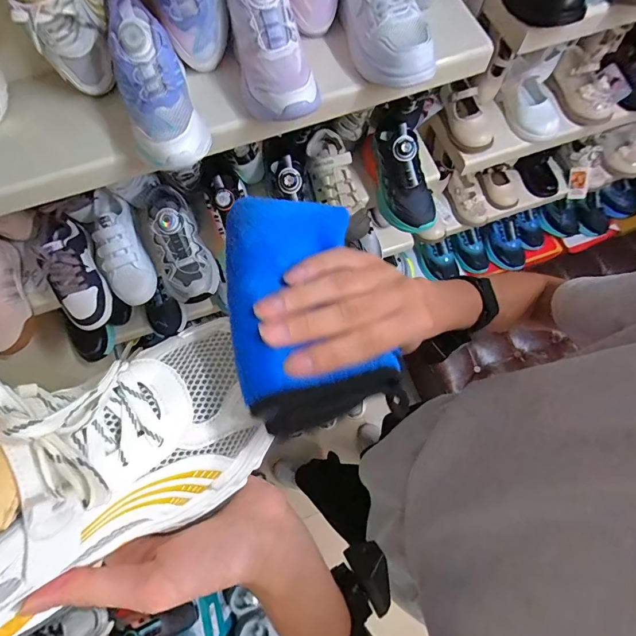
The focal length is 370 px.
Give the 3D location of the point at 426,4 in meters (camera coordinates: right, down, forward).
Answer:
(0.161, -0.465, 0.551)

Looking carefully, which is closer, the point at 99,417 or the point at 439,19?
the point at 99,417

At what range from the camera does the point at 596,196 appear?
122.6 cm

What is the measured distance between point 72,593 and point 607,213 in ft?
5.334

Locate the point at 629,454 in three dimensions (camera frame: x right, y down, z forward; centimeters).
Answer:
(20.0, 8.8, 23.9)

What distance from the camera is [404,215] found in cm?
73.1

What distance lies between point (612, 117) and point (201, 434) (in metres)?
1.069

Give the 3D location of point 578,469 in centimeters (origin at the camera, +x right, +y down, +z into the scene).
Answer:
(18.5, 10.7, 26.3)

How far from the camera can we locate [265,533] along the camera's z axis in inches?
9.05

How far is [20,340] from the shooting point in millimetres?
731

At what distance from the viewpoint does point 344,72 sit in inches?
21.35

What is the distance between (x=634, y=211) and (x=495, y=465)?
140.0 centimetres

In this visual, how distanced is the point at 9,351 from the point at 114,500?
28.31 inches

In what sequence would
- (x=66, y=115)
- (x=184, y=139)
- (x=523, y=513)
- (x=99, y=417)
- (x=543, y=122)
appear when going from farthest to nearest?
(x=543, y=122) → (x=66, y=115) → (x=184, y=139) → (x=523, y=513) → (x=99, y=417)

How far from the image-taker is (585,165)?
1064 millimetres

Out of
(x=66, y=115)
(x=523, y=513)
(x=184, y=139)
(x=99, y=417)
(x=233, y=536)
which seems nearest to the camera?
(x=99, y=417)

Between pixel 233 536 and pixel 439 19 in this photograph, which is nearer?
pixel 233 536

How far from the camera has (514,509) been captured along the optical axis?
0.952 ft

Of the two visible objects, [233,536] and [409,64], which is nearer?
[233,536]

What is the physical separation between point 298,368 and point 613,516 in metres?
0.208

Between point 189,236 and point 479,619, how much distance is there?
0.668 metres

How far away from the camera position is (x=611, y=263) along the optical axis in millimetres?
1335

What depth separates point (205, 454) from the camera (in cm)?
21.7
